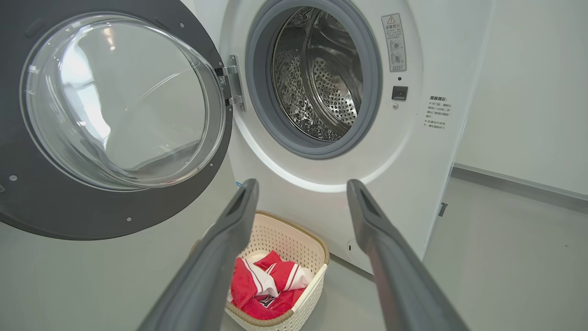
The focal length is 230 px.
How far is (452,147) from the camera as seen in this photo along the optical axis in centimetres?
32.2

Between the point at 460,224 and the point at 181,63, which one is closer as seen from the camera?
the point at 181,63

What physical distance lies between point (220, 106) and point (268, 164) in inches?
7.00

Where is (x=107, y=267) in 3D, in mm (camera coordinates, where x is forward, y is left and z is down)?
(662, 554, 246)

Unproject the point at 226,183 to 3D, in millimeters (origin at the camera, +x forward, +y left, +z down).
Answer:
(1015, 302, -4)

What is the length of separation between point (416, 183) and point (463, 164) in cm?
67.2

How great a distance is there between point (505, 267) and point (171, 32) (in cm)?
94.4

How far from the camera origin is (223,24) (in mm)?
471

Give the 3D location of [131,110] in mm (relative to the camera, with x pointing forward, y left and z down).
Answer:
(414, 300, -137)

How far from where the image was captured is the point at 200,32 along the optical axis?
1.541 ft

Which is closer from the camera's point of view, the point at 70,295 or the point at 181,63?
the point at 181,63

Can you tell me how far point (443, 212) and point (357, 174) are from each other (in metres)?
0.503

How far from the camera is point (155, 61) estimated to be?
41.7cm

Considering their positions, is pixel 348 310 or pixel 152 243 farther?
pixel 152 243

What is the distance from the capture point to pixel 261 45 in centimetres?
47.9

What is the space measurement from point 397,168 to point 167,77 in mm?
465

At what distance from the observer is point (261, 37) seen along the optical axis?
460 mm

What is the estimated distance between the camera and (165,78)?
0.439 m

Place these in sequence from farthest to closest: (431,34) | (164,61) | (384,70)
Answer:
(164,61)
(384,70)
(431,34)

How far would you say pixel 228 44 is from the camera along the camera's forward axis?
19.82 inches

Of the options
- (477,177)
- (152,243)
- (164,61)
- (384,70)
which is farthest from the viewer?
(477,177)

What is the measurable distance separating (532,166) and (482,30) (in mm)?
760

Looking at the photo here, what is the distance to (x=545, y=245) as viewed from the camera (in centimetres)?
61.1
